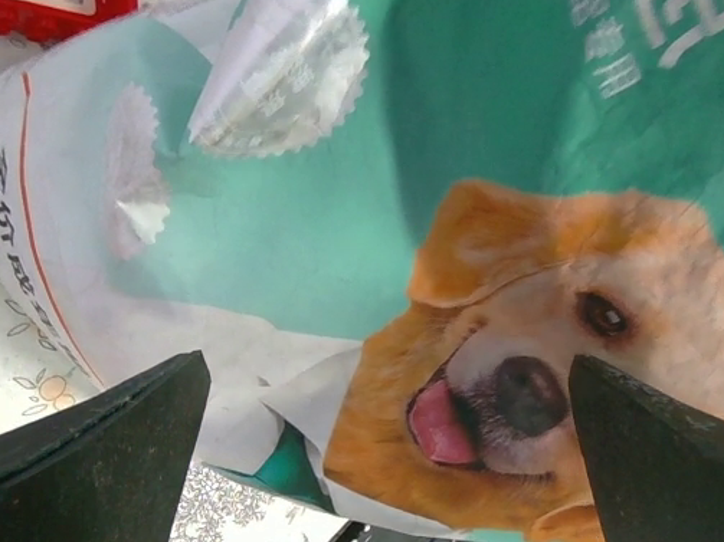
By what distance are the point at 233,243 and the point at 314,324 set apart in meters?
0.031

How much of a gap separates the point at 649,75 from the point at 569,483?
0.106 metres

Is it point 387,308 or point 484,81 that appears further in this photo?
point 387,308

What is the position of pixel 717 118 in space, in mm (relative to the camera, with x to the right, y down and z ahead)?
(63, -27, 107)

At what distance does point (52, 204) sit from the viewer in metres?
0.182

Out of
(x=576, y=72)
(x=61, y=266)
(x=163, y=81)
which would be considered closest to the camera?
(x=576, y=72)

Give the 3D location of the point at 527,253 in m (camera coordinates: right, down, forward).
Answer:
(0.038, -0.004, 0.140)

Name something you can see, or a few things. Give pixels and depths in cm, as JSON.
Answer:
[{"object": "pouch", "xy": [645, 154], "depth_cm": 11.5}]

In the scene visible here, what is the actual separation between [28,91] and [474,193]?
0.487 ft

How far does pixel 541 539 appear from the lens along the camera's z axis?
0.168 m

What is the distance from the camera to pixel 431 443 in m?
0.169

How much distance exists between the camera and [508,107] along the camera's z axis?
12.3 centimetres

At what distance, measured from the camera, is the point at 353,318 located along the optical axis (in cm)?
16.6

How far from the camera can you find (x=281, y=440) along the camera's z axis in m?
0.185

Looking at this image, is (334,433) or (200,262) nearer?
(200,262)

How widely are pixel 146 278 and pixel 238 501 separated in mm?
268

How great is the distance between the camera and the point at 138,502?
112mm

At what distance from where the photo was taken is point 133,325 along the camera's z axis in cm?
16.7
